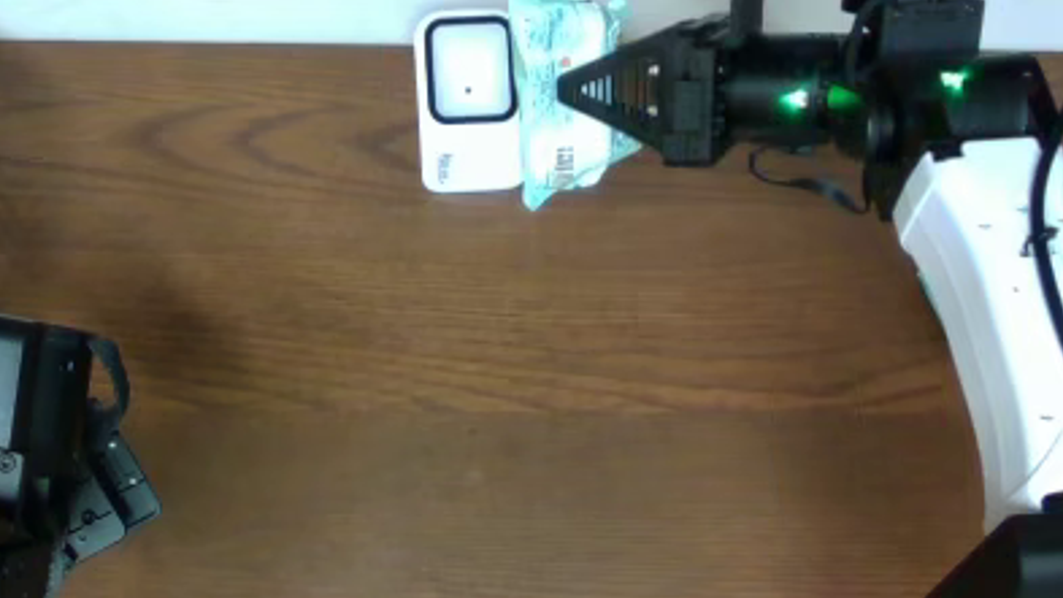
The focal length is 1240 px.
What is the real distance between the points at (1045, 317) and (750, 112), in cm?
21.5
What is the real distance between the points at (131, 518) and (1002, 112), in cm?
44.8
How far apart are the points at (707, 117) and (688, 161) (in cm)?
2.5
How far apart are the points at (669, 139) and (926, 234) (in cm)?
16.0
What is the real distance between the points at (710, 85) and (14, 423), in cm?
39.3
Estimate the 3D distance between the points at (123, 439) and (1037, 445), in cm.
41.0
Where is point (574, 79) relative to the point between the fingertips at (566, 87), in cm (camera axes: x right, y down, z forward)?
0.4, -0.2, -0.9
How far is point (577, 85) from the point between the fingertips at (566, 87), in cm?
1.0
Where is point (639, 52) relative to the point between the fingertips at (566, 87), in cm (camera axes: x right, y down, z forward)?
3.5, -0.6, -4.4
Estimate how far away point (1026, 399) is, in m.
0.495
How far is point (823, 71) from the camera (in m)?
0.642
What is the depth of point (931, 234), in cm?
55.1
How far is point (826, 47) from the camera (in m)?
0.639
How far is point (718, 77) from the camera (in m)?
0.649
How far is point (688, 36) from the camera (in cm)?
66.1
